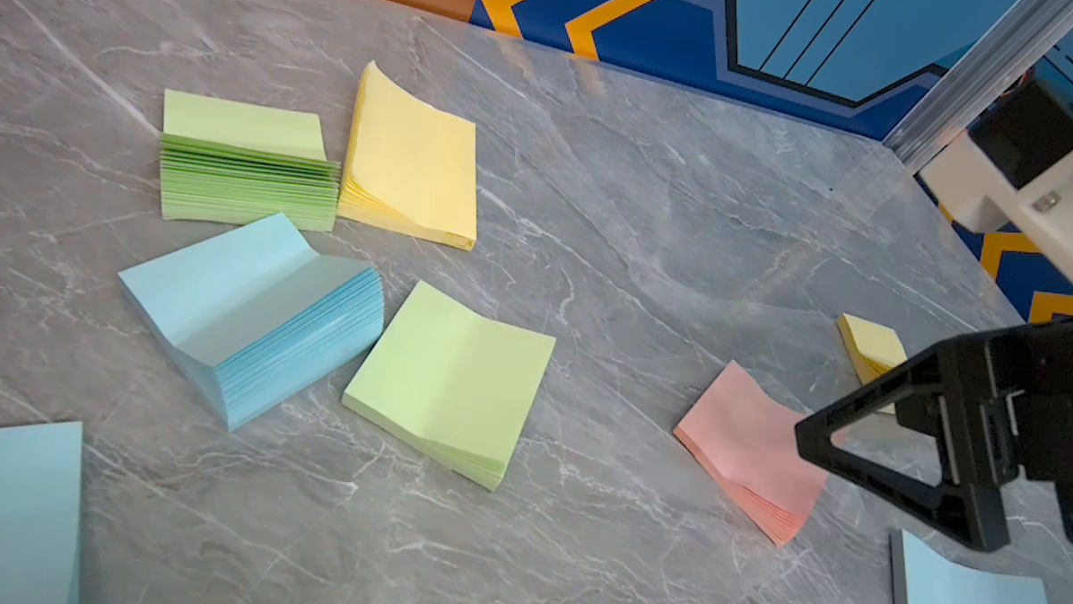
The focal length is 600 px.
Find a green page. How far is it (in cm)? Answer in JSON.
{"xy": [203, 118], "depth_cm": 30.6}
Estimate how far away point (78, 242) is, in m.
0.254
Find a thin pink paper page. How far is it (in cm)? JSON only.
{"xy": [736, 421], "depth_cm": 34.6}
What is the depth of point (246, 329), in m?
0.232
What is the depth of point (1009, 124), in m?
0.219
